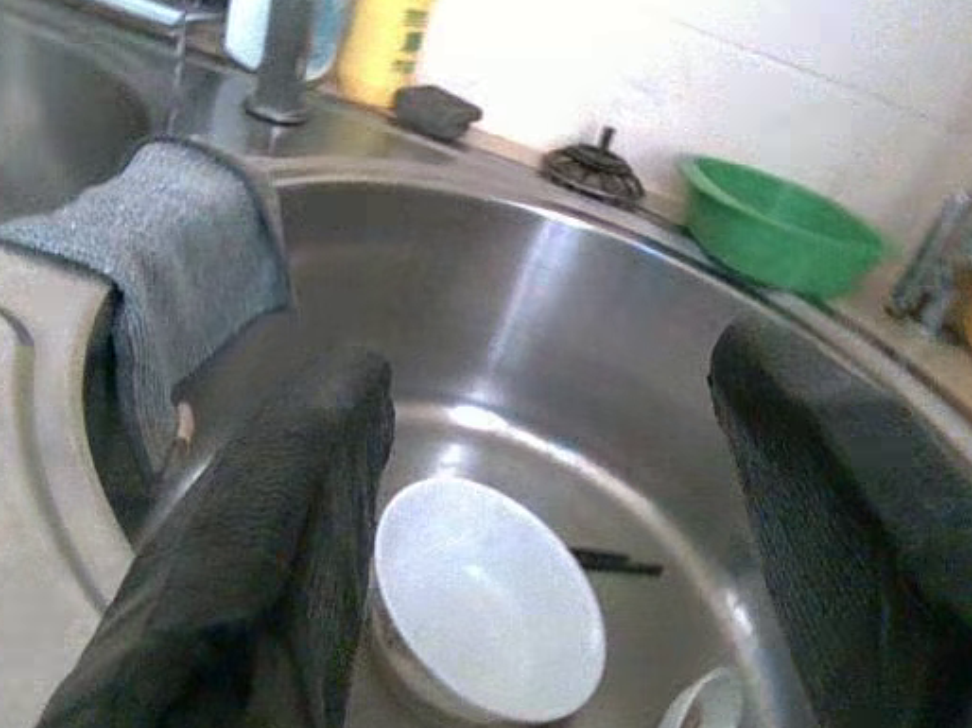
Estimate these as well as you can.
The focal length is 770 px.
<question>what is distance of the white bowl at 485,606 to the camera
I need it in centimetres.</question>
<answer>About 39.9 cm.</answer>
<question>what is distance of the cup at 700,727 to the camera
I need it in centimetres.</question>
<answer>About 37.9 cm.</answer>
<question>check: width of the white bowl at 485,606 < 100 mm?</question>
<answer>no</answer>
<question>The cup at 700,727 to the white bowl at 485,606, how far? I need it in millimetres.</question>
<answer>Around 121 mm.</answer>
